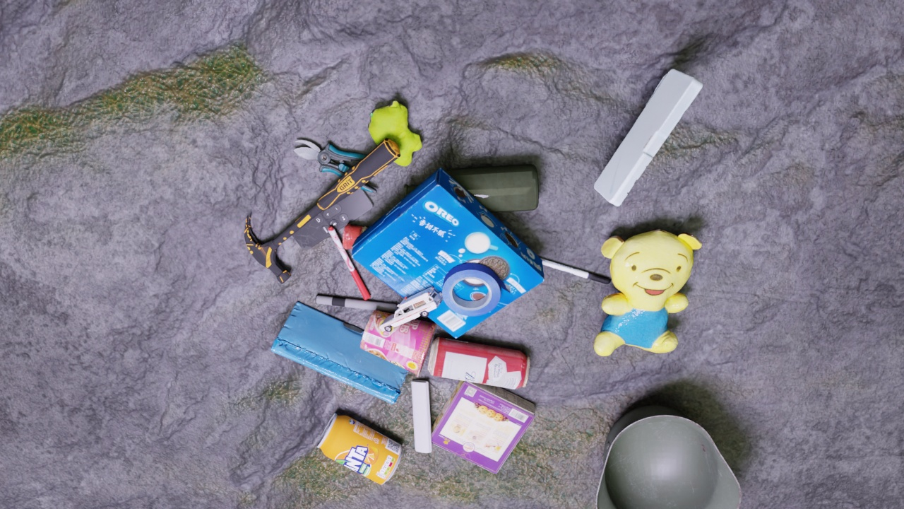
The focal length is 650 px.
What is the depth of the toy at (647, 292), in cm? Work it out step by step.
Edge pixels: (658, 229), (658, 353)
Actual span across the line of sight ≈ 19.9 cm
Span in the image = 353 - 229 = 124 px
Distance from the camera = focal length · actual span / span in the image = 650 · 19.9 / 124 = 104.3 cm
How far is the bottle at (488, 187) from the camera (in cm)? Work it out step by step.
Edge pixels: (450, 175), (537, 170)
Actual span across the line of sight ≈ 13.5 cm
Span in the image = √((537 - 450)² + (175 - 170)²) = 87 px
Distance from the camera = focal length · actual span / span in the image = 650 · 13.5 / 87 = 100.9 cm
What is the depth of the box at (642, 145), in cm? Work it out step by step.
Edge pixels: (688, 75), (603, 197)
Actual span across the line of sight ≈ 21.4 cm
Span in the image = √((688 - 603)² + (197 - 75)²) = 149 px
Distance from the camera = focal length · actual span / span in the image = 650 · 21.4 / 149 = 93.4 cm
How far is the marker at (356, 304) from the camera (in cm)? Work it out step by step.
Edge pixels: (315, 298), (396, 308)
Actual span across the line of sight ≈ 14.1 cm
Span in the image = √((396 - 315)² + (308 - 298)²) = 82 px
Distance from the camera = focal length · actual span / span in the image = 650 · 14.1 / 82 = 111.8 cm
